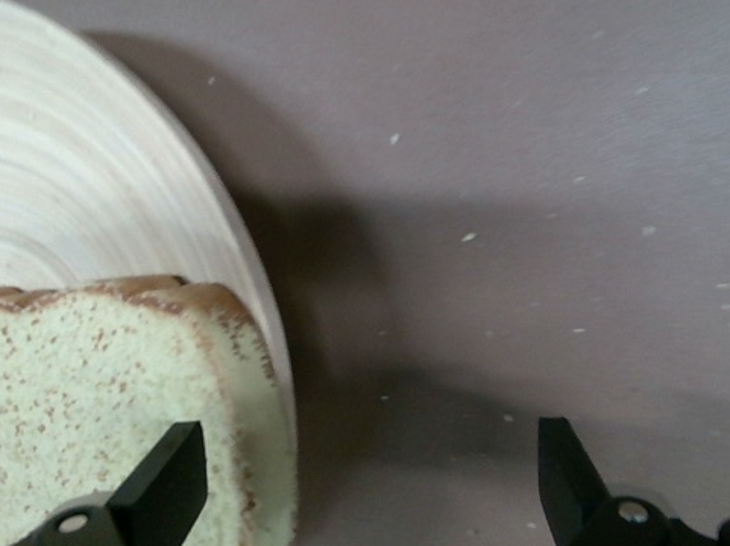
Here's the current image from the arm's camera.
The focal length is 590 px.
(1) if the hand moves 100 millimeters straight ahead, does it still fall short of the plate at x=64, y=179
Return JSON.
Solution: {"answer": false}
(2) I need to line up with the bread. How far sideways in mm? Return JSON. Count left as positive.
Solution: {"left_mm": 91}
(3) find the forward offset of the bread from the fingertips along the approach axis
Give it in mm. Return JSON.
Solution: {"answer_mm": 21}
(4) Where is the plate vertically relative to where my hand is pointing, in the wrist camera image in mm? Return JSON. Use signs: + is up.
Solution: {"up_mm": 68}
